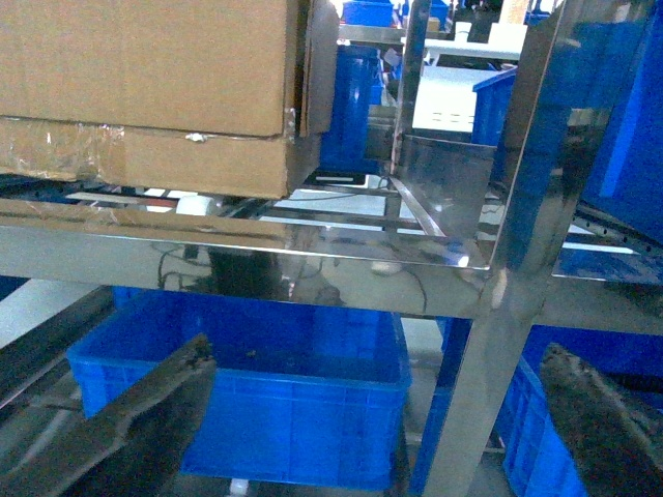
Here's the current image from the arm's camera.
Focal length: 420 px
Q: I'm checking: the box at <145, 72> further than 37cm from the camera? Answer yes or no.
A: no
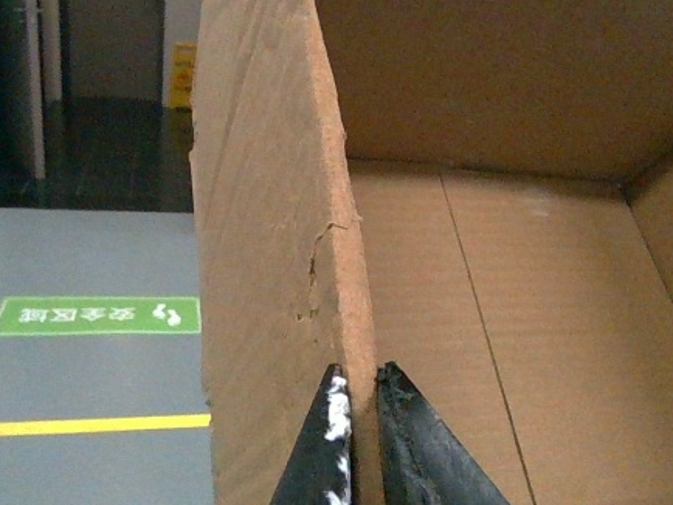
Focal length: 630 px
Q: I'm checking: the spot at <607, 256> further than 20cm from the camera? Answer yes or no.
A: yes
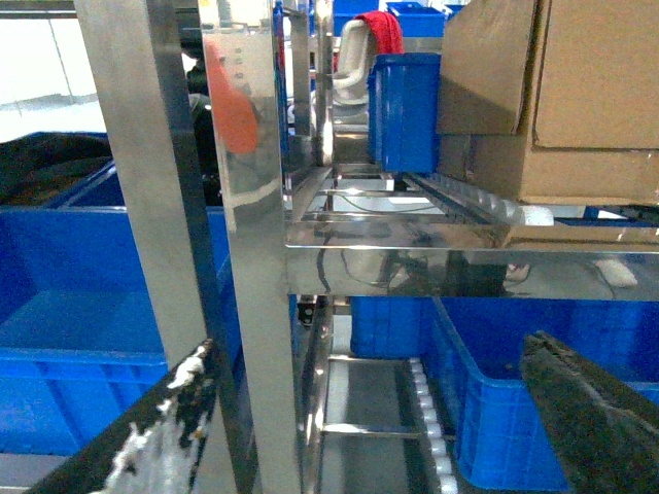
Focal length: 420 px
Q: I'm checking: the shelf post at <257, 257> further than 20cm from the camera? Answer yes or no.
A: yes
